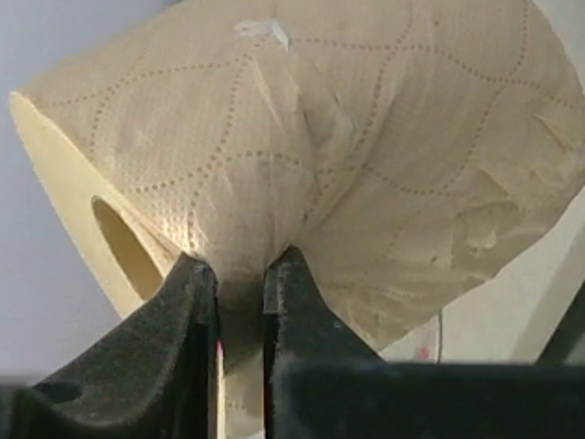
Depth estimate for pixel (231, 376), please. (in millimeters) Looks like 140 millimeters.
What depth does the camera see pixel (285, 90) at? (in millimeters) I'd estimate 144 millimeters.
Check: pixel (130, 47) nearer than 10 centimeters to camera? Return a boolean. false
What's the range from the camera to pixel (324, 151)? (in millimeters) Depth: 146 millimeters.
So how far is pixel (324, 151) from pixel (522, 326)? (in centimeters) That's roughly 22.4 centimeters.
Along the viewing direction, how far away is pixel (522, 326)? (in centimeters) Pixel (522, 326) sits about 33.7 centimeters away.
